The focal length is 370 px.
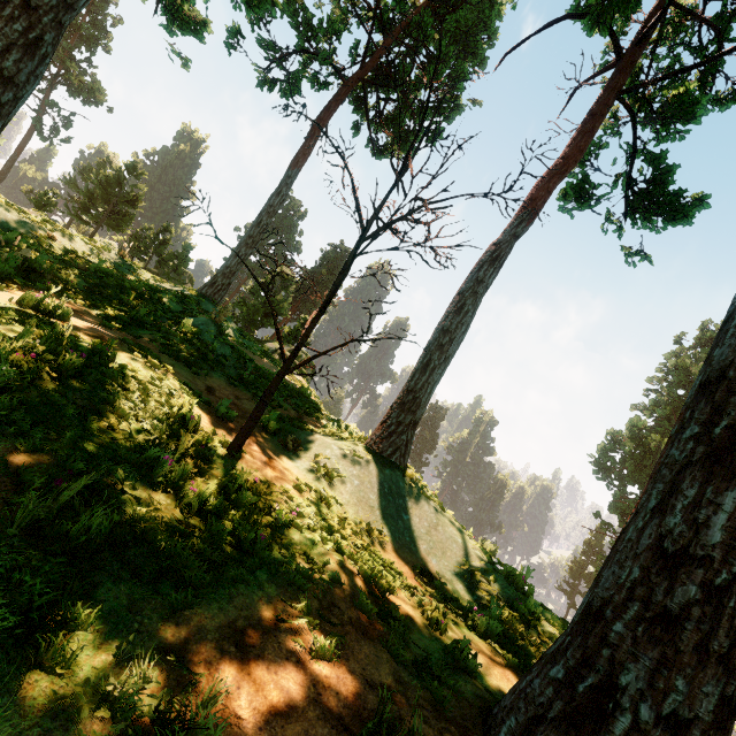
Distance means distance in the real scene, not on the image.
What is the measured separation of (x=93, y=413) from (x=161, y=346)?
460 centimetres

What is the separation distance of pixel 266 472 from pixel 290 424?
3.02 meters

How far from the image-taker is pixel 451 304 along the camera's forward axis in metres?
9.83

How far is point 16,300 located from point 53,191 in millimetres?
36961

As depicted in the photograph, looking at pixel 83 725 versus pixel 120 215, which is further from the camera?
pixel 120 215

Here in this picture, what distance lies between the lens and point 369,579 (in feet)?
16.6

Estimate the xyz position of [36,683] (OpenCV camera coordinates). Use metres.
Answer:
(-1.90, 1.81, 2.11)

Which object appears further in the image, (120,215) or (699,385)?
(120,215)

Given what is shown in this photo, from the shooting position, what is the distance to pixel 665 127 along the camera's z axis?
1122cm

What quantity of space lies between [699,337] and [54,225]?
2208 inches

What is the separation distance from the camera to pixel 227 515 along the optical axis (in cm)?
441

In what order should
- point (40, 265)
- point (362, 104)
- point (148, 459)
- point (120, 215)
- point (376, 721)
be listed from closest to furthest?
point (376, 721) → point (148, 459) → point (40, 265) → point (362, 104) → point (120, 215)

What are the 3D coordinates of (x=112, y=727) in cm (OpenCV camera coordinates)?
(-146, 204, 209)

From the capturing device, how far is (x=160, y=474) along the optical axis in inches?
163

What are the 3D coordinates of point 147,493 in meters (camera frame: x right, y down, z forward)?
(-2.33, 1.33, 3.89)

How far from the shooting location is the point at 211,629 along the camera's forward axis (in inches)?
120

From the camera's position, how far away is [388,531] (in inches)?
279

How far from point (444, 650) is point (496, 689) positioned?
0.65 metres

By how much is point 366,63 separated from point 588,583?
70493 millimetres

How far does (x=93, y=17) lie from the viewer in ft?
140

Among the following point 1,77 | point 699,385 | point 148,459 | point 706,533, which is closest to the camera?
point 706,533

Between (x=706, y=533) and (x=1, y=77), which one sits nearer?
(x=706, y=533)

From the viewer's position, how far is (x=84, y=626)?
2.49 metres
